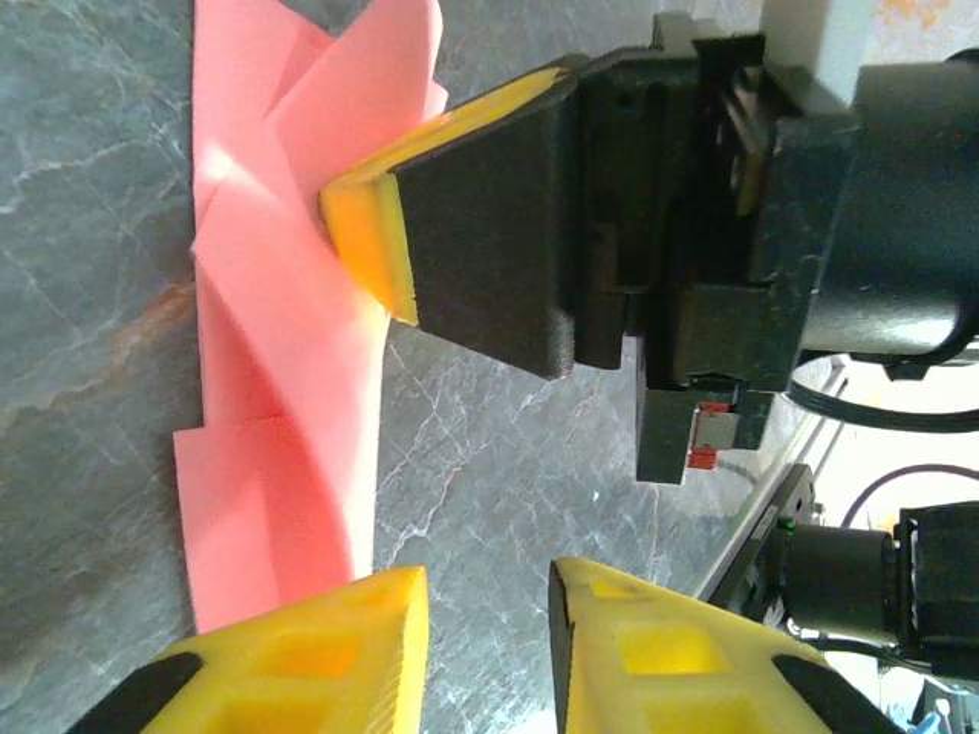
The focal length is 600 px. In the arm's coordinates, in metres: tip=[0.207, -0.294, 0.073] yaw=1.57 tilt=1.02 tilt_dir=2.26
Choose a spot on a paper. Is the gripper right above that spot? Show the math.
Paper: at (277, 474)
Going straight down, the gripper lands at: (273, 548)
Gap right in the image ≈ 0.000 m
Gap up in the image ≈ 0.016 m
Image right, in the arm's axes = (cos(yaw), sin(yaw)) = (cos(1.57), sin(1.57)) = (0.001, 1.000)
Image up, in the arm's axes = (-sin(yaw), cos(yaw)) = (-1.000, 0.001)
Move = gap right × image right + gap up × image up = 0.000 × (0.001, 1.000) + 0.016 × (-1.000, 0.001) = (-0.016, 0.000) m
Target = tip + move = (0.207, -0.294) + (-0.016, 0.000) = (0.191, -0.294) m
Length of the move = √((-0.016)² + 0.000²) = 0.016 m
Lined up (within 0.02 m)? 0.016 < 0.02, so yes
